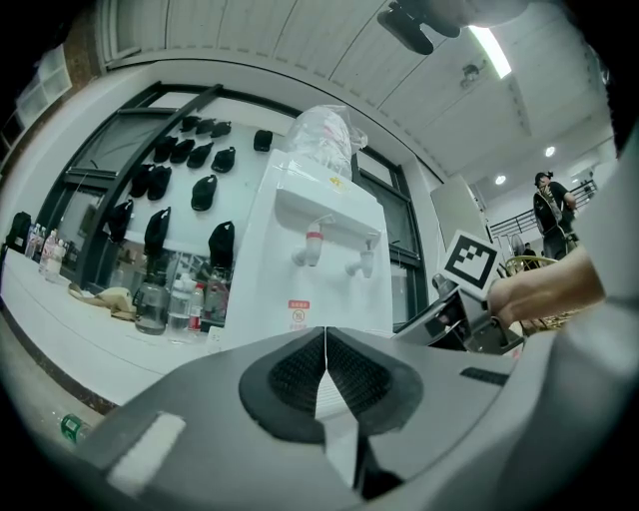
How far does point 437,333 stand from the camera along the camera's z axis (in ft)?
0.459

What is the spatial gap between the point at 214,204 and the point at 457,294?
1082 mm

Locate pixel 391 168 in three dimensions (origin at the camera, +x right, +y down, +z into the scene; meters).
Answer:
(1.051, -1.283, 1.961)

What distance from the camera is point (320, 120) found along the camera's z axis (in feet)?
1.374

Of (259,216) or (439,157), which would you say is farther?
(439,157)

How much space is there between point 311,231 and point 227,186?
37.56 inches

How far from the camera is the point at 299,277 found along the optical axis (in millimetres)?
231

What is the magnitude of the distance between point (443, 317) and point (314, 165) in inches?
12.68

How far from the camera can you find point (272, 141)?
3.605 feet

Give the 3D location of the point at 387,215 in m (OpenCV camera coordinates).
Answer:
(0.672, -0.393, 1.432)

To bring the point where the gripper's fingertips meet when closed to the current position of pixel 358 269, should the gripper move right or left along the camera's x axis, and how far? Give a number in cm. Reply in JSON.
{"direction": "right", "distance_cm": 6.4}

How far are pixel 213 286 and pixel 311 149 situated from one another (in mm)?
895

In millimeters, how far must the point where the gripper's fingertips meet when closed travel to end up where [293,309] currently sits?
116

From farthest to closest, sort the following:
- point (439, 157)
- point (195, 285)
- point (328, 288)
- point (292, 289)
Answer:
point (439, 157), point (195, 285), point (328, 288), point (292, 289)

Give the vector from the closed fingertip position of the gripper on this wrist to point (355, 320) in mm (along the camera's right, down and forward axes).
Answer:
(56, 72, 153)

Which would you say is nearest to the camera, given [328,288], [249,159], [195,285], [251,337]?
[251,337]

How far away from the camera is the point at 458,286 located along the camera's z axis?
0.130m

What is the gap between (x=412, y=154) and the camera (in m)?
1.759

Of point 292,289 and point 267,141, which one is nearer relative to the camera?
point 292,289

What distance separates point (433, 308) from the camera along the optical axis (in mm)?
147

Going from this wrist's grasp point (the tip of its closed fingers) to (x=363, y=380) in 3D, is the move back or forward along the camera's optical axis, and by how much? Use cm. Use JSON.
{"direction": "back", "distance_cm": 4.2}

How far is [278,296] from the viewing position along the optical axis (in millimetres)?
204

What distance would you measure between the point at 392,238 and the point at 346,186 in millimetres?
1232

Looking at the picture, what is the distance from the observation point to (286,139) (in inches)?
16.31

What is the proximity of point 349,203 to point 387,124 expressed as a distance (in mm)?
2213

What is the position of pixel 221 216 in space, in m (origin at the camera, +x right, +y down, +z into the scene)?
(-0.589, -0.222, 0.777)

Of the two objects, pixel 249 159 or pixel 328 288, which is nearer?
pixel 328 288
